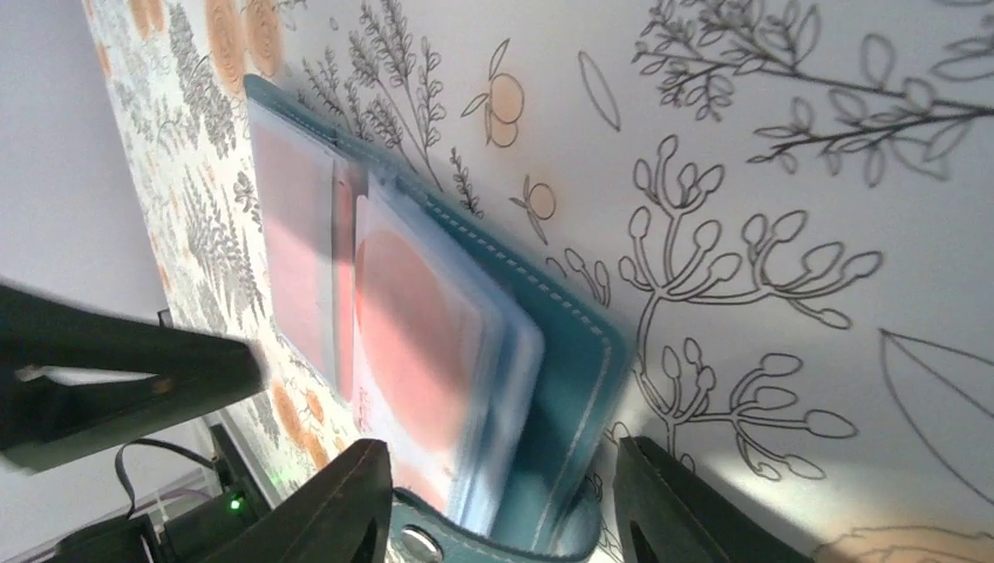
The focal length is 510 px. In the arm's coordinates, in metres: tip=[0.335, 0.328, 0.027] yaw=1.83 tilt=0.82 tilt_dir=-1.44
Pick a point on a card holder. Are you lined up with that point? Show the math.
Card holder: pixel (546, 522)
Spot straight below the gripper: (529, 452)
Gap right in the picture ≈ 0.004 m
Gap up in the picture ≈ -0.015 m
Picture right, in the arm's axes = (cos(yaw), sin(yaw)) = (cos(1.83), sin(1.83)) = (-0.256, 0.967)
Picture up, in the arm's axes = (-sin(yaw), cos(yaw)) = (-0.967, -0.256)
Move = gap right * picture right + gap up * picture up = 0.004 * (-0.256, 0.967) + (-0.015) * (-0.967, -0.256) = (0.013, 0.008) m
Goal = tip + move = (0.335, 0.328) + (0.013, 0.008) = (0.348, 0.336) m
Distance to move = sqrt(0.013^2 + 0.008^2) = 0.015 m
Lined up (within 0.02 m)? 0.015 < 0.02, so yes
